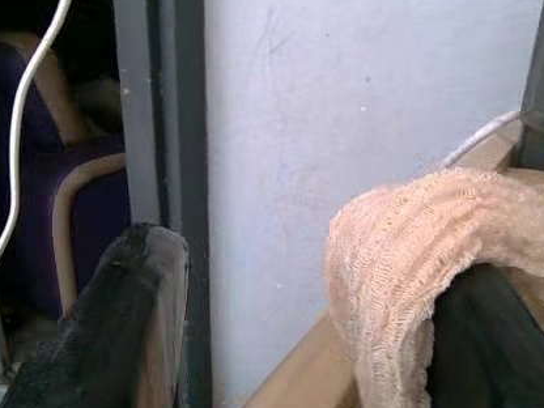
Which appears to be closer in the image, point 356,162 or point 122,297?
point 122,297

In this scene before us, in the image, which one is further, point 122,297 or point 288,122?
point 288,122

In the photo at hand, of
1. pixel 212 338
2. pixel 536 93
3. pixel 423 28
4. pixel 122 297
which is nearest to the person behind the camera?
pixel 122 297

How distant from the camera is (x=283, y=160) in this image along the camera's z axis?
22.84 inches

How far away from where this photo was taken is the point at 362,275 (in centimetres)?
8.2

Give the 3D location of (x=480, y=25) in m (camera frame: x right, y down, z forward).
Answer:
(0.168, -0.144, 0.437)

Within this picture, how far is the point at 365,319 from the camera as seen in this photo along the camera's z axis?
80 mm

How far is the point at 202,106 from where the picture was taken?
599 mm

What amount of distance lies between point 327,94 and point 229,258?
24.4cm

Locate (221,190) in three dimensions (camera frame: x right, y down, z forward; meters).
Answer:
(-0.060, -0.016, 0.635)

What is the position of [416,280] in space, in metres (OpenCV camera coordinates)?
(0.020, 0.010, 0.074)

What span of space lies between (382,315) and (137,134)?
21.75 inches

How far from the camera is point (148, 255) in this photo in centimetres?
7.9

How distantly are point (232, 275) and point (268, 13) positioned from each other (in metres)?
0.31

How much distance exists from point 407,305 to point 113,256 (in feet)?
0.14

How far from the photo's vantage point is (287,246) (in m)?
0.61

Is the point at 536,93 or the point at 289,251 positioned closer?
the point at 536,93

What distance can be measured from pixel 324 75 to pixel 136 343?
0.49m

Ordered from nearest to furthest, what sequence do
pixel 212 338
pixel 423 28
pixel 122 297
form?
pixel 122 297
pixel 423 28
pixel 212 338

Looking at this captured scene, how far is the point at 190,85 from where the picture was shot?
1.902 ft

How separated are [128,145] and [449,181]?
55.7cm

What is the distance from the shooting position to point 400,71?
1.593ft

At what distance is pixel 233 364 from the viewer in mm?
710
